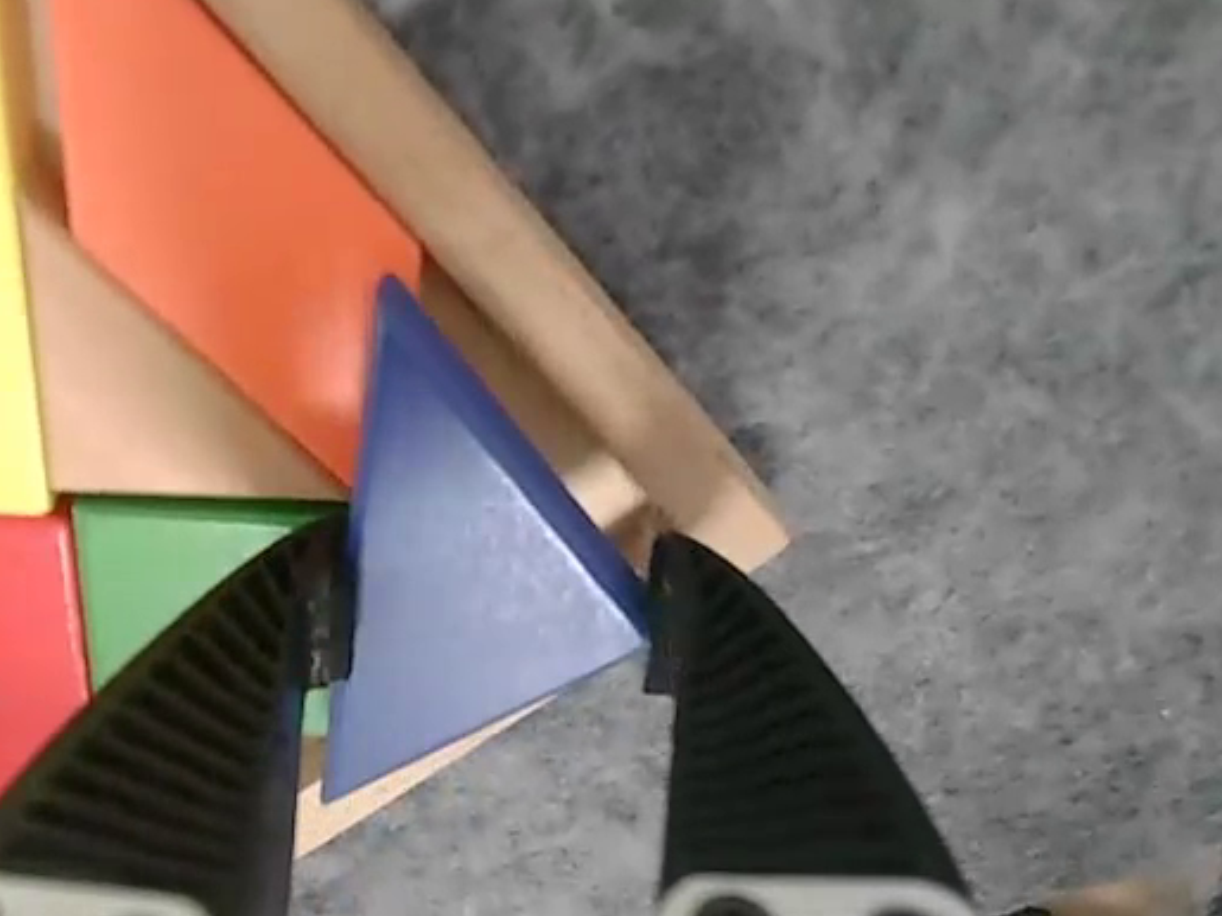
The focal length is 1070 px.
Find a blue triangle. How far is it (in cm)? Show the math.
Location: (494, 599)
Edges: (351, 537), (629, 567)
Size in the image = √((629 - 351)² + (567 - 537)²) = 280 px
Actual size ≈ 3.0 cm
Distance from the camera = focal length · actual size / size in the image = 1070 · 3.0 / 280 = 11.5 cm
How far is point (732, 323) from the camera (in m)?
0.129
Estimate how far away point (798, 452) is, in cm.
13.9
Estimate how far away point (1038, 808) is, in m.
0.172
